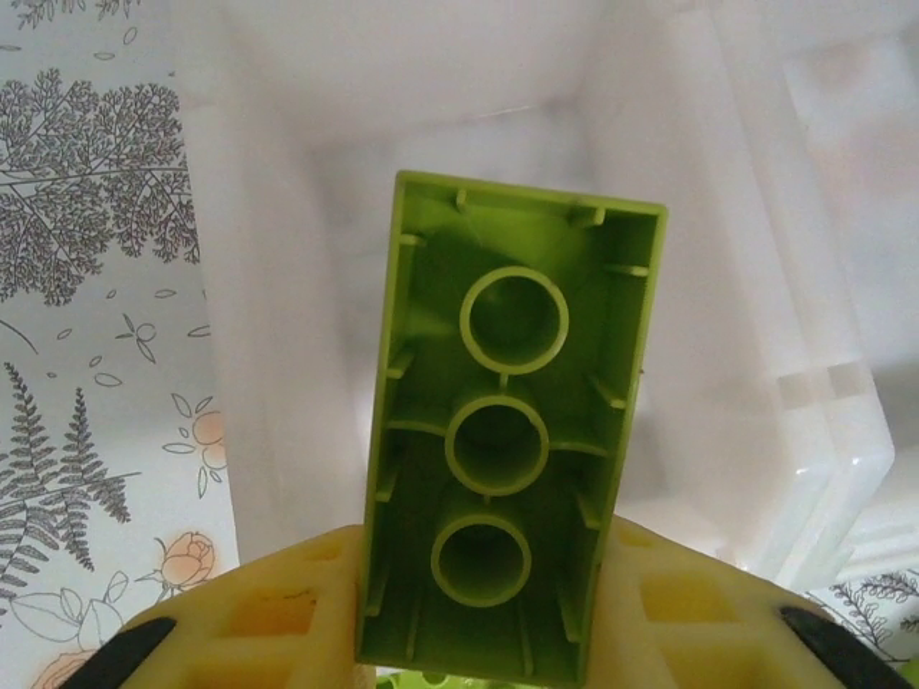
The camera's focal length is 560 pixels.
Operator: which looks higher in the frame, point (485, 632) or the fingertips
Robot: the fingertips
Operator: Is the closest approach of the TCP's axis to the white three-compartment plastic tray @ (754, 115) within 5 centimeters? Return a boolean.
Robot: false
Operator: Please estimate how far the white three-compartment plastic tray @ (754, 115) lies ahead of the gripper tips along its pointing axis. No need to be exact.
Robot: approx. 6 centimeters
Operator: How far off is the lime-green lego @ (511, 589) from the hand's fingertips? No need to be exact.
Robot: approx. 2 centimeters
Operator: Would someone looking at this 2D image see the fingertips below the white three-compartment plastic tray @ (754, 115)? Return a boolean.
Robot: true
